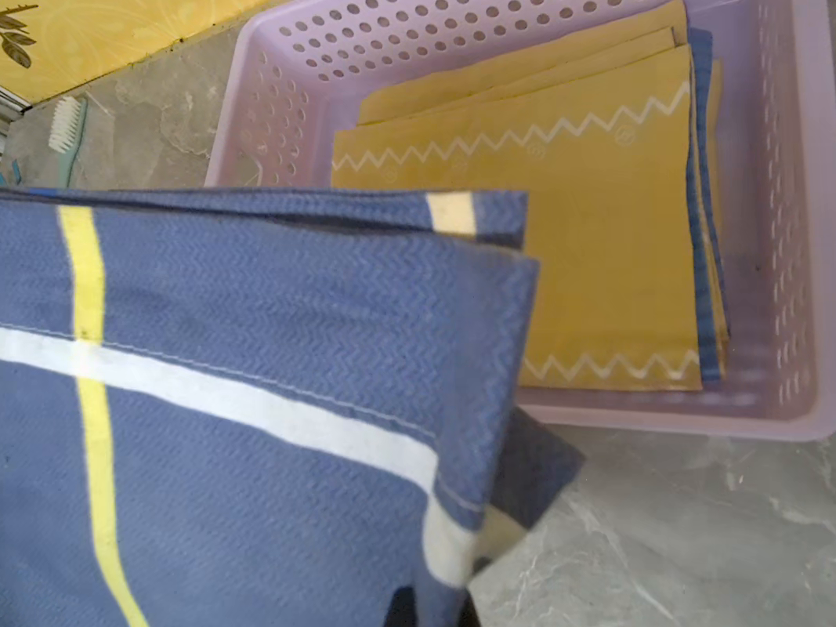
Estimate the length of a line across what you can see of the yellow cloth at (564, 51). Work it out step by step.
Physical span ≈ 22.1 cm
Endpoints: (361, 104), (687, 20)
Apparent span = √((687 − 361)² + (104 − 20)²) = 337 px
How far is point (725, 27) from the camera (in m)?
0.311
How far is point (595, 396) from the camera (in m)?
0.291
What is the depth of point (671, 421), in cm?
20.1
